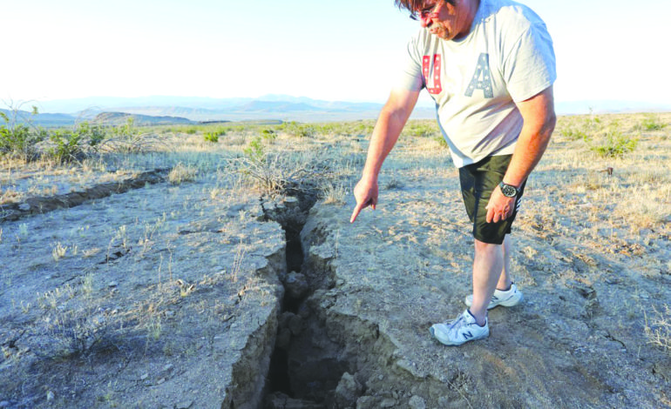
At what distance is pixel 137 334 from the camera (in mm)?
2160

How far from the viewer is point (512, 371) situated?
197 cm

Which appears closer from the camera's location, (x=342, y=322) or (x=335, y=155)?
(x=342, y=322)

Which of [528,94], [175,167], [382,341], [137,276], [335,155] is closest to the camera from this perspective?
[528,94]

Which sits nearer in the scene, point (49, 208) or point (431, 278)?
point (431, 278)

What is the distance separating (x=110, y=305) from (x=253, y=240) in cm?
134

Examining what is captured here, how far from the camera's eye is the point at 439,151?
30.5ft

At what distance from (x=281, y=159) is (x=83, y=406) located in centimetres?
423

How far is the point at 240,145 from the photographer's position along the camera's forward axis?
10297mm

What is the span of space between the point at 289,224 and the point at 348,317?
212 centimetres

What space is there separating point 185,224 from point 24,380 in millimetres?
2231

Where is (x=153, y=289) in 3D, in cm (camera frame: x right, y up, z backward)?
(-121, -56, -263)

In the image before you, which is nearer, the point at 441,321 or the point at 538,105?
the point at 538,105

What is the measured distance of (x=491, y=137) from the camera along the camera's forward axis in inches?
71.4

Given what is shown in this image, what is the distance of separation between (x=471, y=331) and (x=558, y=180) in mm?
4850

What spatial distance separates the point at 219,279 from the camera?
279cm

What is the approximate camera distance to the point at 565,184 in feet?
19.2

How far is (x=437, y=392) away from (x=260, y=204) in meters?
3.19

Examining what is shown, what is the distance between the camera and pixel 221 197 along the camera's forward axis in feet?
16.5

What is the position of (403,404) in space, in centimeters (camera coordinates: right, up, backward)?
(34, -98, -195)

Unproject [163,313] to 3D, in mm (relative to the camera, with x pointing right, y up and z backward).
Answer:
(-1023, -650, -2352)

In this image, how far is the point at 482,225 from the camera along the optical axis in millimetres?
1914

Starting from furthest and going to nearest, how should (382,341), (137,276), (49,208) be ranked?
(49,208) → (137,276) → (382,341)
